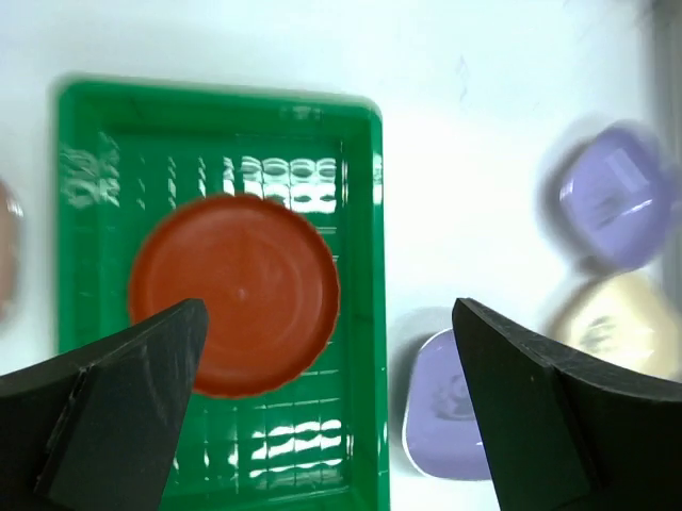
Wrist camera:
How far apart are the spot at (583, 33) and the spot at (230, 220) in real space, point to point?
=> 19 inches
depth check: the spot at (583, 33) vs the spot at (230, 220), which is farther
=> the spot at (583, 33)
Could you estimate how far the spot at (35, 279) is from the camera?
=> 13 inches
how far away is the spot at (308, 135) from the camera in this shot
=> 15 inches
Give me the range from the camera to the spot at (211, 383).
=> 14 inches
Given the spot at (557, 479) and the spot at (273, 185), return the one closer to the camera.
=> the spot at (557, 479)
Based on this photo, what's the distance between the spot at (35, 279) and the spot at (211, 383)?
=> 7 inches
